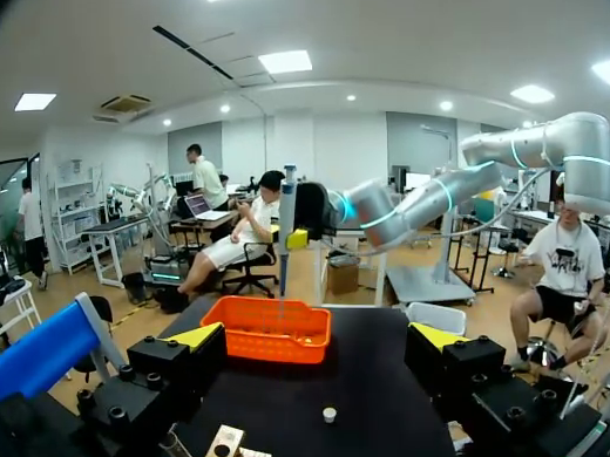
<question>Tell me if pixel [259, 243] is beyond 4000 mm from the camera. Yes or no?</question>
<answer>No.</answer>
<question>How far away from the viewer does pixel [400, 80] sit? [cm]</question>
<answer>309.6 cm.</answer>
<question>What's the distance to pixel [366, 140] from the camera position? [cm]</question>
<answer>494.2 cm.</answer>
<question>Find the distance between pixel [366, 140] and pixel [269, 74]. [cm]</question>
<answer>267.1 cm.</answer>
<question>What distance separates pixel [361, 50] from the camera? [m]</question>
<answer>2.310 m.</answer>
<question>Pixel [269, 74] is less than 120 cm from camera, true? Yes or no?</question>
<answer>No.</answer>
